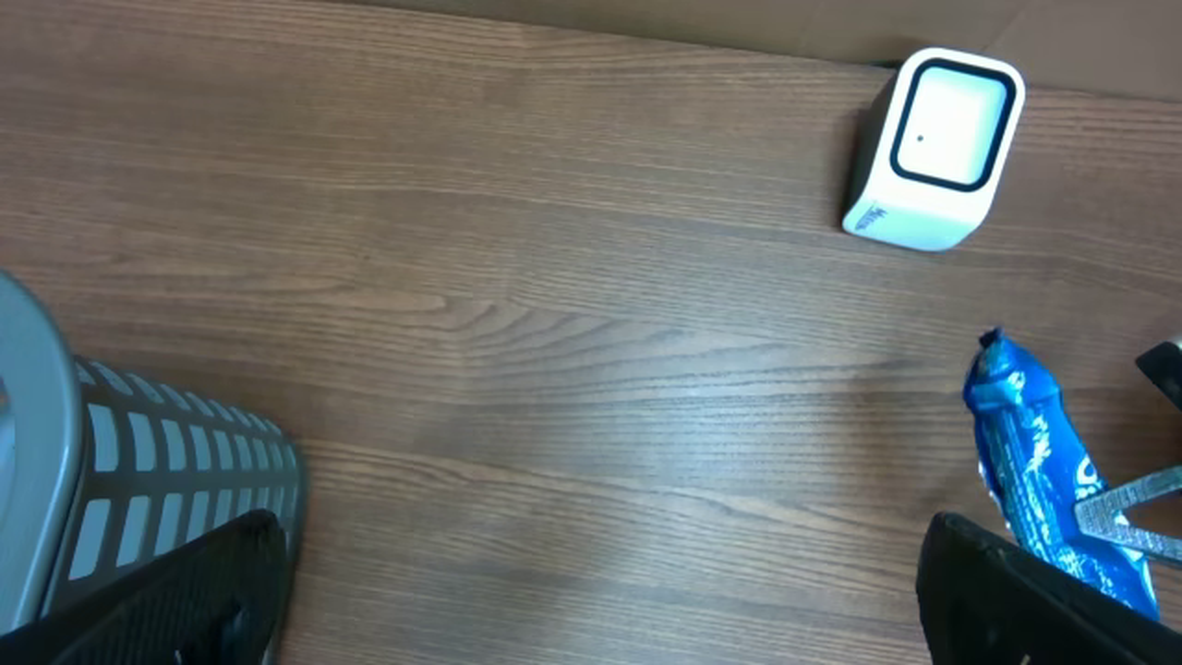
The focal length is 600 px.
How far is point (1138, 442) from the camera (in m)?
0.453
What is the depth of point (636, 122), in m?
0.503
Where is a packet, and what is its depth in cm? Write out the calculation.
Location: (1044, 470)
Edge pixels: (1001, 512), (1093, 466)
Size in the image = sqrt((1093 - 1001)^2 + (512 - 466)^2) = 103 px
Physical size ≈ 5.0 cm
Depth = focal length * physical size / size in the image = 600 * 5.0 / 103 = 29.1 cm
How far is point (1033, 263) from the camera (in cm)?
48.0
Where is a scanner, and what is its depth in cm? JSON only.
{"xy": [937, 148], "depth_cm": 42.3}
